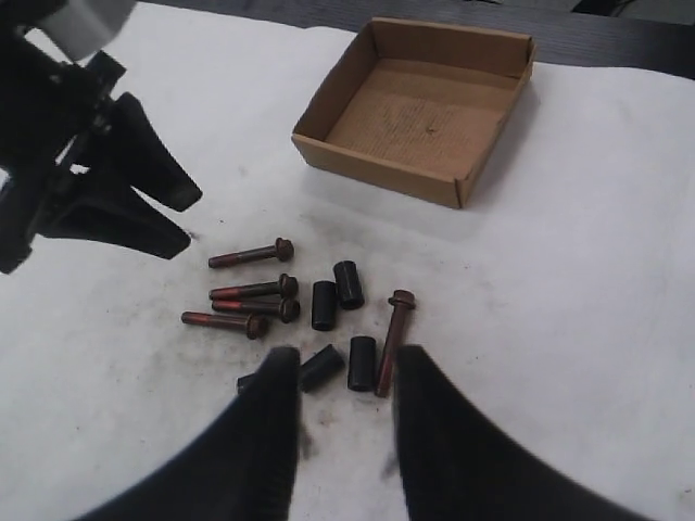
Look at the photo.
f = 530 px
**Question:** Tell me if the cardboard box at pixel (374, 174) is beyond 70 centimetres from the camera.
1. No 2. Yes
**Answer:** 1. No

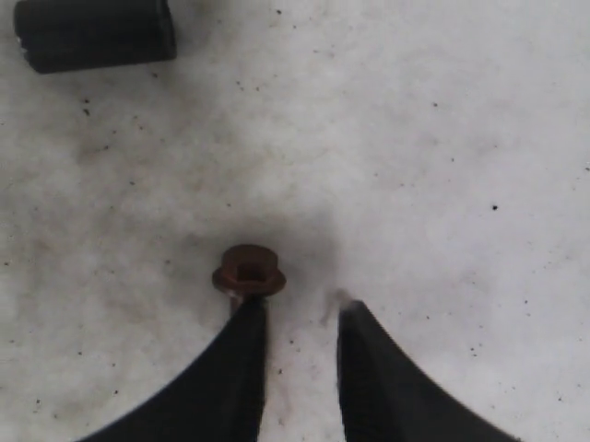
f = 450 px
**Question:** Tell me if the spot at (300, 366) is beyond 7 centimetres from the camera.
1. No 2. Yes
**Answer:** 2. Yes

